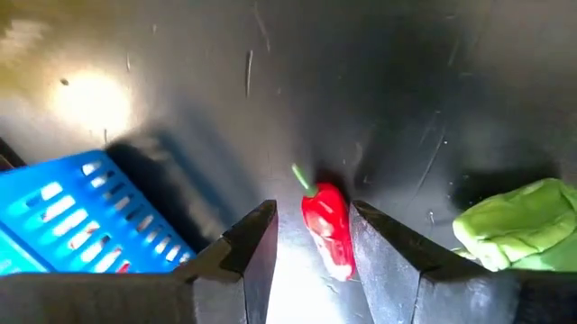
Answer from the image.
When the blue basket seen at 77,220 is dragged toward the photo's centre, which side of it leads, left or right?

right

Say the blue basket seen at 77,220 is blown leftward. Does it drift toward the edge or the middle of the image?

the edge

